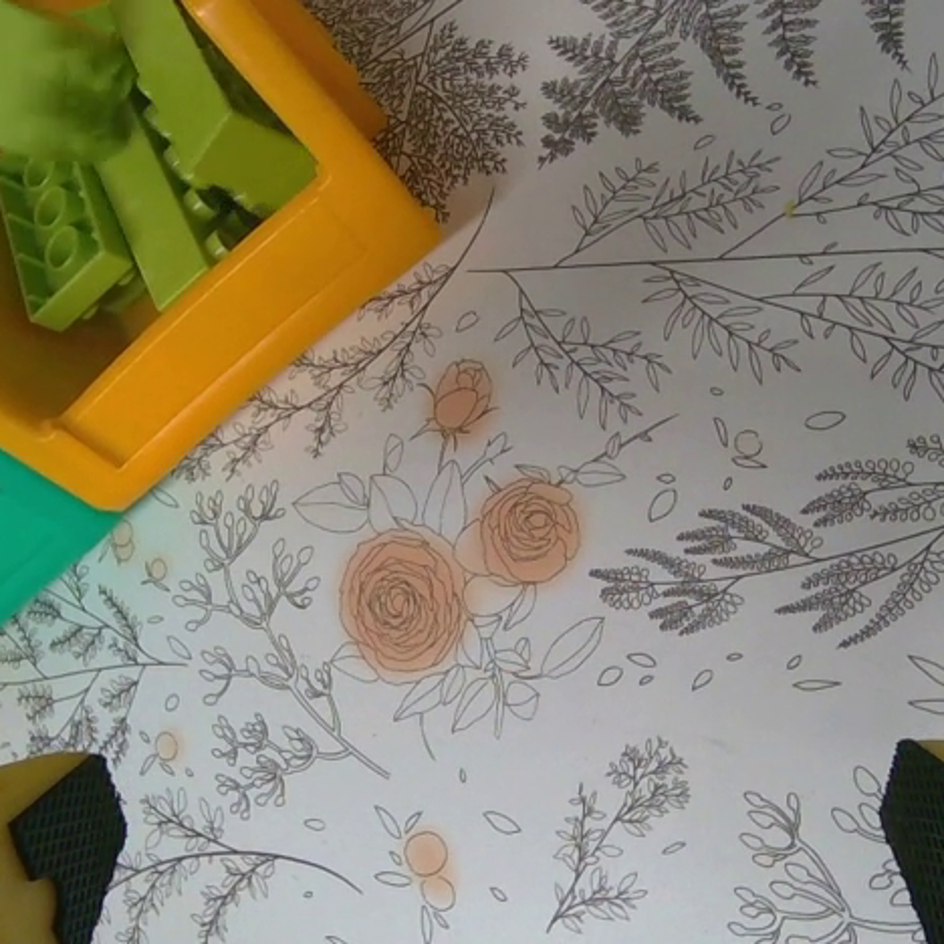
Suppose the orange bin at (103, 402) moved straight down the image without any sideways drift. Would it end up in the left half of the frame?
yes
Where should a highlight box go to cover the orange bin at (103, 402), left or right?
left
